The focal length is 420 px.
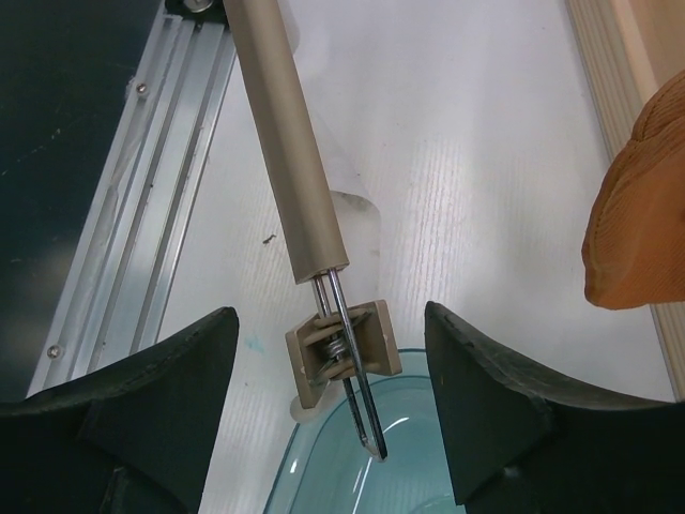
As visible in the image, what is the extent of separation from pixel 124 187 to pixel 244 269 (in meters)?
0.132

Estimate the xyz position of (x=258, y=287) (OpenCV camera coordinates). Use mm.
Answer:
(-69, 22, 340)

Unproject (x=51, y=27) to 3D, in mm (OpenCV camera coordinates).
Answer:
(-287, -228, 411)

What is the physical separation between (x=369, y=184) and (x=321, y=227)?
245 mm

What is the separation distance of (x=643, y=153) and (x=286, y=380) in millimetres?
262

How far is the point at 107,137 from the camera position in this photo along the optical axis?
1.239 ft

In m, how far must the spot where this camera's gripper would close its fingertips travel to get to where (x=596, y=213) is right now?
0.124

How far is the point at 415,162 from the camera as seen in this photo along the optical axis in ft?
1.185

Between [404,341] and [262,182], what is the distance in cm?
17.7

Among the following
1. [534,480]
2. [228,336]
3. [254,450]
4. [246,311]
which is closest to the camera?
[534,480]

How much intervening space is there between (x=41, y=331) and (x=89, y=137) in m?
0.174

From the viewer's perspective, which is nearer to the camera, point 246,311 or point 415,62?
point 246,311

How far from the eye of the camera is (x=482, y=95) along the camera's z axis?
37.4 cm

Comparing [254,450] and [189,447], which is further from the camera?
[254,450]

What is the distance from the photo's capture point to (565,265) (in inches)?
13.15

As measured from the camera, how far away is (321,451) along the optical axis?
0.258 metres

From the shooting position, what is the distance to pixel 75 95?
389 mm

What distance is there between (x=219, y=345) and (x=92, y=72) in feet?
1.284

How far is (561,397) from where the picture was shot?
0.221 ft

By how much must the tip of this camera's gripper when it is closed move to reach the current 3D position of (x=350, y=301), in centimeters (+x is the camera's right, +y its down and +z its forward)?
(1.0, 1.3, 18.5)

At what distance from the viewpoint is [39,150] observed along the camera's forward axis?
1.234ft

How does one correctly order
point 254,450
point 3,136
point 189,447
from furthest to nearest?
point 3,136 → point 254,450 → point 189,447

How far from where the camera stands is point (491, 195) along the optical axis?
13.82 inches

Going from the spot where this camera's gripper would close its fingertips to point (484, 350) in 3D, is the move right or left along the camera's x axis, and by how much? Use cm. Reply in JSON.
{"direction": "right", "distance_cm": 3.8}

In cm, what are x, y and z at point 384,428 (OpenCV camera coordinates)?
(2.9, 12.2, 30.6)

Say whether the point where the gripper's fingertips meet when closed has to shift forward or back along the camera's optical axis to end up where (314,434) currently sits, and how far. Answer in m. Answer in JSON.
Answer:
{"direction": "forward", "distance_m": 0.093}

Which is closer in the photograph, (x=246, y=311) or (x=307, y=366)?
(x=307, y=366)
